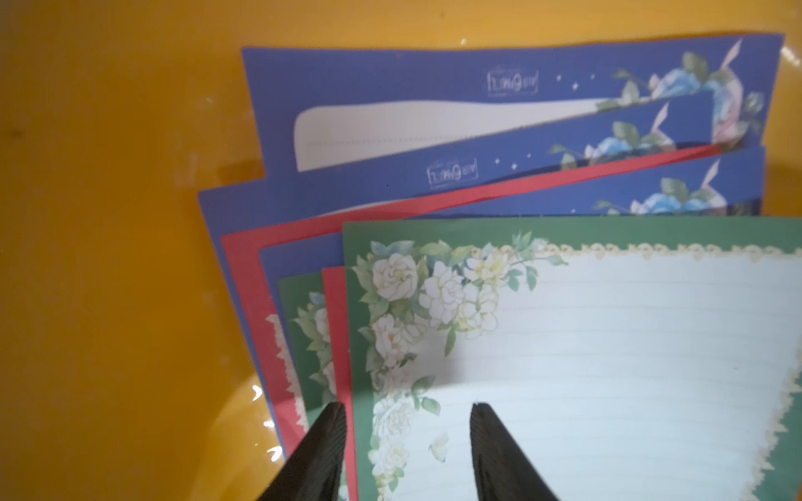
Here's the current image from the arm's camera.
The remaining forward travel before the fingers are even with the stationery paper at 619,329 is 2.2 centimetres.
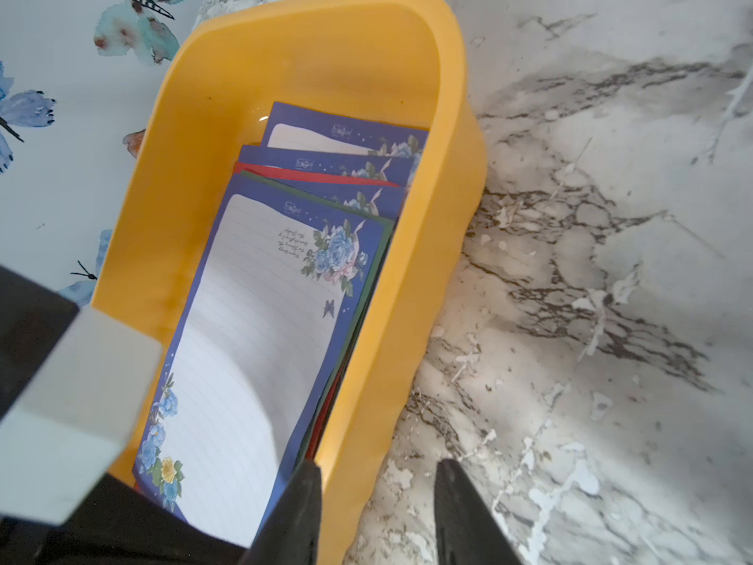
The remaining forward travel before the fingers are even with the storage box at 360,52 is 13.4 centimetres.
